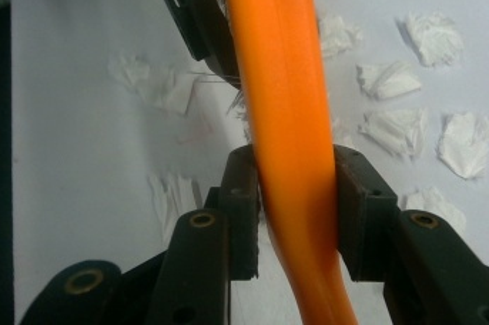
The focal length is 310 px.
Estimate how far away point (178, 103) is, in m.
0.207
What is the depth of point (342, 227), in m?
0.086
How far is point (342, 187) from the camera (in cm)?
8.6
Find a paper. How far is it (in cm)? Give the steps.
Position in the image: (471, 130)
Edge pixels: (441, 135), (487, 152)
Size in the image = sqrt((487 - 441)^2 + (152 - 135)^2) = 49 px
Physical size ≈ 3.8 cm
Depth = focal length * physical size / size in the image = 310 * 3.8 / 49 = 24.0 cm
